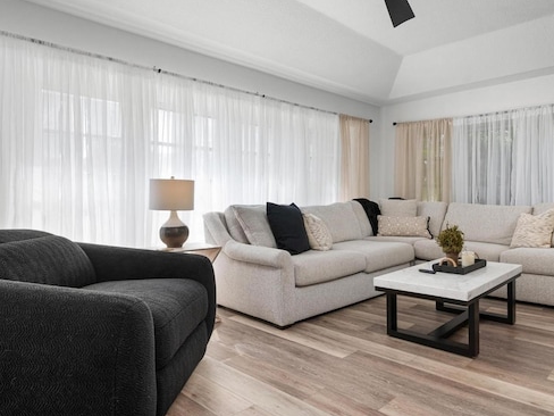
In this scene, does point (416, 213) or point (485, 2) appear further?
point (416, 213)

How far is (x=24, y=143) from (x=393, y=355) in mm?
2974

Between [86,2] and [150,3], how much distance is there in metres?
0.45

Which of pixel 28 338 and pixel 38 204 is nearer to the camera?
pixel 28 338

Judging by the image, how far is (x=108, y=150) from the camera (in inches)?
138

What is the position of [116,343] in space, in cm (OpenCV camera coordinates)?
(-57, 48, 152)

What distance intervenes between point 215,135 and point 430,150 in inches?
127

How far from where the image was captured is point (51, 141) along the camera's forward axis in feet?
10.6

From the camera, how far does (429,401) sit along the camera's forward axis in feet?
6.65

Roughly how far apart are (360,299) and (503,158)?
2.85m

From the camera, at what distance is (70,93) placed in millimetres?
3309

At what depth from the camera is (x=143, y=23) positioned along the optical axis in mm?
3454

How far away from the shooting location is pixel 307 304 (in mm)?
3357

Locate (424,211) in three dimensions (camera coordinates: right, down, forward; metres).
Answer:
(1.96, 0.05, 5.34)

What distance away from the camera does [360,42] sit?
175 inches

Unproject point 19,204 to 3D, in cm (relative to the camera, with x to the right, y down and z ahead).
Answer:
(-182, -3, 307)

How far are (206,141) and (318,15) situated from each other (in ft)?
5.41

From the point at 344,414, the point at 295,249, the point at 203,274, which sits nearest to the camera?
the point at 344,414

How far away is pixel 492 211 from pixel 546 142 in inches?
41.8

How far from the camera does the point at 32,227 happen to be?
123 inches

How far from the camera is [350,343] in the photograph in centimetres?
287

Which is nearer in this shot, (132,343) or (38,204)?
(132,343)

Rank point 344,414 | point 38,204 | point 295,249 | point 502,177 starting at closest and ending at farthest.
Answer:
1. point 344,414
2. point 38,204
3. point 295,249
4. point 502,177
